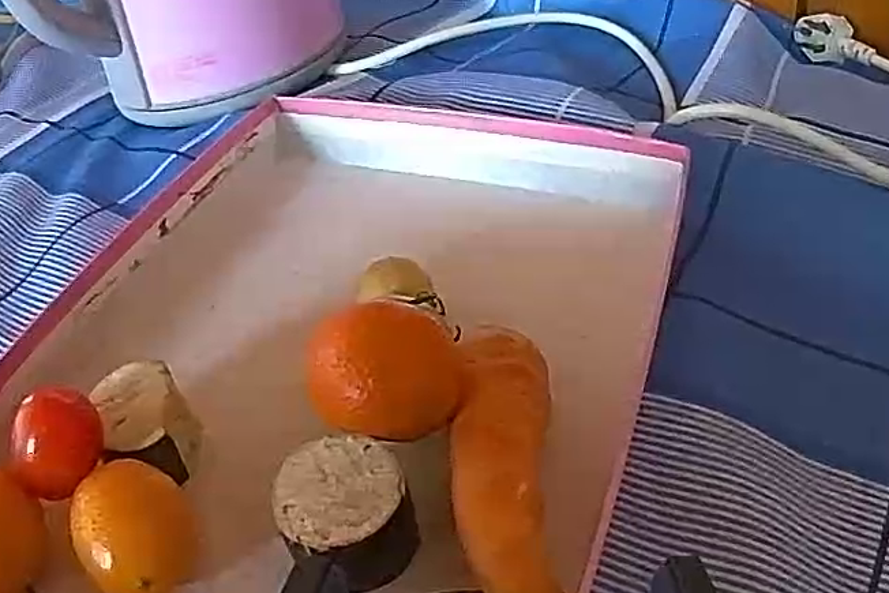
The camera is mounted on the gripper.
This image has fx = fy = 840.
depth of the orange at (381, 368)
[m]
About 0.205 metres
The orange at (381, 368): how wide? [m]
About 0.040 metres
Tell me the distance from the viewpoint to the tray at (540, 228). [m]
About 0.321 metres
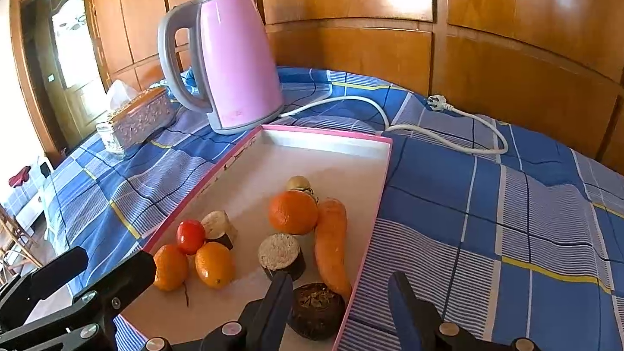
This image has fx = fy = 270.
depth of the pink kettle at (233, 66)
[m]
About 0.341 metres
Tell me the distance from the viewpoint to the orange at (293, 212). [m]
About 0.202 metres
